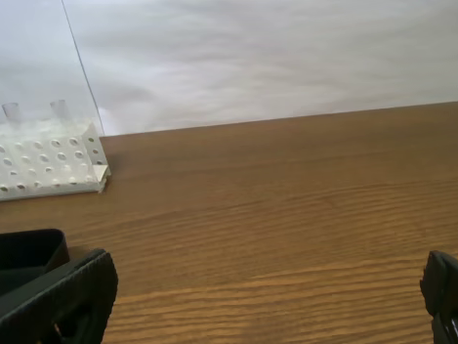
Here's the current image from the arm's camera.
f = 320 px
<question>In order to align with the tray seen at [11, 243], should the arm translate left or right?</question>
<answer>left</answer>
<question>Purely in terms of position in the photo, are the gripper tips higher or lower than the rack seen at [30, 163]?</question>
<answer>lower</answer>
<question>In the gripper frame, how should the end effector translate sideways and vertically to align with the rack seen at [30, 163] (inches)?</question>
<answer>left by 12.5 in and down by 4.5 in</answer>
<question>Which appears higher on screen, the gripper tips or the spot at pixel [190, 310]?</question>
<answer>the gripper tips</answer>
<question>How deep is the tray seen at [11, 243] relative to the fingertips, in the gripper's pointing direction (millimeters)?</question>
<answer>about 164 mm</answer>
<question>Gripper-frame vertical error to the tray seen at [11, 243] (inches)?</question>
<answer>down by 5.5 in</answer>
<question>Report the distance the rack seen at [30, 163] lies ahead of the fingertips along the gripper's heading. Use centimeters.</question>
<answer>about 29.3 cm</answer>
